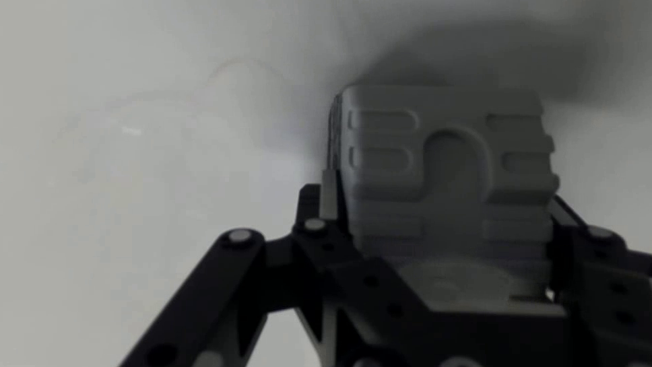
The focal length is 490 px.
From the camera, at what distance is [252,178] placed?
199mm

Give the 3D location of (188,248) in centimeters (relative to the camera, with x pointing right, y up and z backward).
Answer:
(-6.0, -2.8, -21.3)

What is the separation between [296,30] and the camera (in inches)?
6.75

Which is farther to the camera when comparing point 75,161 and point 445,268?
point 75,161

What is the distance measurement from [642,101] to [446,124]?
0.10m

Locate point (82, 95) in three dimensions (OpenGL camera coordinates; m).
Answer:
(-0.090, 0.033, -0.179)

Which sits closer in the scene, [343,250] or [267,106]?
[343,250]

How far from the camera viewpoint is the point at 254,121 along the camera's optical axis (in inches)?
7.38

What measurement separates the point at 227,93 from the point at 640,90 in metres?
0.16

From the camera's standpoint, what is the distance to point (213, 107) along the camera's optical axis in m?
0.18

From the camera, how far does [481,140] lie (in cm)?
14.4

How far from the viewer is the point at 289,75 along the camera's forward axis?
179mm

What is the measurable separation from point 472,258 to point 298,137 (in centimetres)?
8.3

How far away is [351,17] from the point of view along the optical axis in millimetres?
170

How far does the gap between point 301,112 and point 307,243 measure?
7.2cm

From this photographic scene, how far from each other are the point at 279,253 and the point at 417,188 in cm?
4.3

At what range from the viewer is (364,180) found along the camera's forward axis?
0.456 feet

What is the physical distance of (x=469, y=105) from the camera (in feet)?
0.49

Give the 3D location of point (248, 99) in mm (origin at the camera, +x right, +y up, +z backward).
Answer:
(-29, 31, -183)

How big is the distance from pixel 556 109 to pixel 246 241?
13.5 centimetres

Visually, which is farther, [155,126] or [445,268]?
[155,126]
